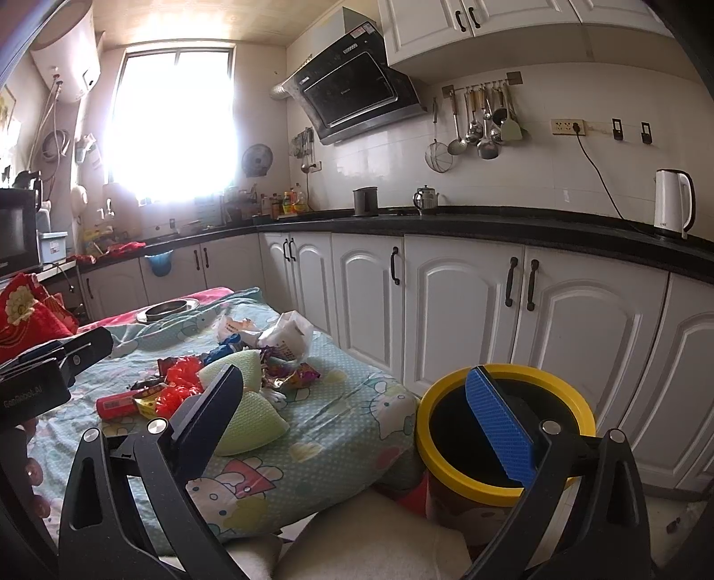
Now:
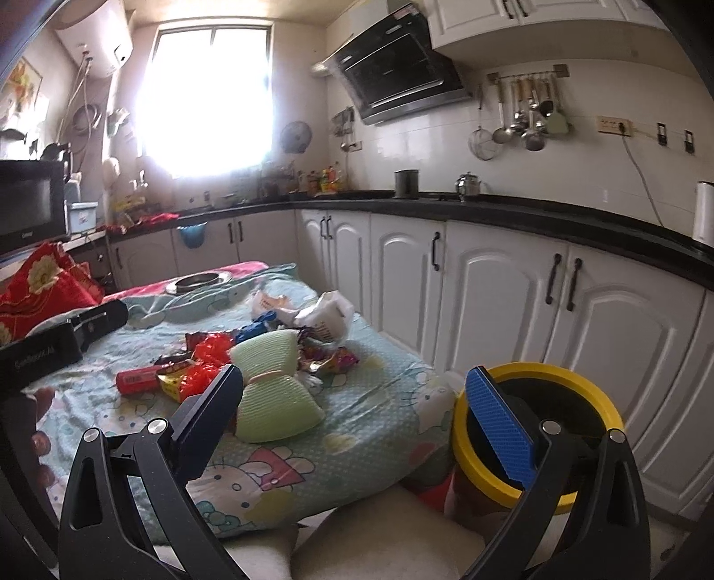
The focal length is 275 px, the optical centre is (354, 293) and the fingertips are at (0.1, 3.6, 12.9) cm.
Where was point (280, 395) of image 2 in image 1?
[247, 410]
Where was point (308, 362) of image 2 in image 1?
[272, 380]
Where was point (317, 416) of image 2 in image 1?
[281, 428]
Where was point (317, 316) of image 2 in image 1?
[277, 335]
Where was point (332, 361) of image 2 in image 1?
[294, 377]
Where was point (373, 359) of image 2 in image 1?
[334, 373]
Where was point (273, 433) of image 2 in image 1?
[243, 445]
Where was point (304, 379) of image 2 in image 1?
[269, 394]
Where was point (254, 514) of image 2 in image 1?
[232, 521]
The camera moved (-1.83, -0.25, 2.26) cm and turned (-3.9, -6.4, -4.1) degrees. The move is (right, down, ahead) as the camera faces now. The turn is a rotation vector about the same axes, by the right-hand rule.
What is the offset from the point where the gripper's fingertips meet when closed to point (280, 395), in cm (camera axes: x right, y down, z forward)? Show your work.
Match in image 1: (247, 410)
Lens distortion: too large to triangulate
Depth ≈ 23.6 cm
Right of the camera ≈ -6.9 cm
Down from the camera ≈ 9.5 cm
From the fingertips = (right, down, depth) − fingertips = (-6.9, 9.5, 23.6) − (0.1, 3.6, 12.9) = (-7.0, 5.9, 10.7) cm
Would the fingertips close on that exact spot? no
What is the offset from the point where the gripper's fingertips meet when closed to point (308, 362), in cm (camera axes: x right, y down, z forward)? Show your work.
Match in image 1: (272, 380)
Lens distortion: small
Without the rotation = (272, 380) rotated by (3.9, 6.4, 4.1) degrees = (301, 353)
Parallax in y = 353 − 362 = -9 px, too small to triangulate
Depth ≈ 32.1 cm
Right of the camera ≈ -5.6 cm
Down from the camera ≈ 8.4 cm
From the fingertips = (right, down, depth) − fingertips = (-5.6, 8.4, 32.1) − (0.1, 3.6, 12.9) = (-5.7, 4.8, 19.2) cm
Would the fingertips close on that exact spot? no
